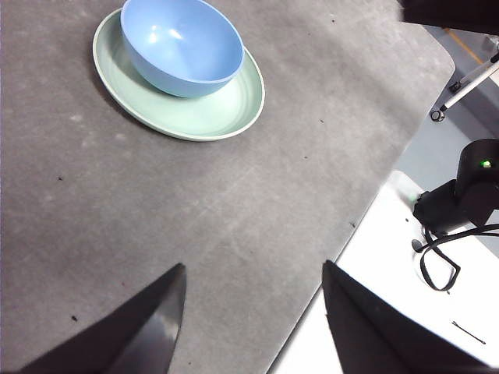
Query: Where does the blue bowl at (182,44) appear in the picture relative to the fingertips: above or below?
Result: above
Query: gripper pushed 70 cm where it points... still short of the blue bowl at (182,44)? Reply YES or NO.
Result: NO
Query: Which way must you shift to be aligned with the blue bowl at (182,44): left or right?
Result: left
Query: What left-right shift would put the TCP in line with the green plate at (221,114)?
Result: left 4.3 cm
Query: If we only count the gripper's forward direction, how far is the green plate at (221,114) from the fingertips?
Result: 33.0 cm
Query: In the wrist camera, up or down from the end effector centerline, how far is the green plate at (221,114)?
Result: up 0.3 cm
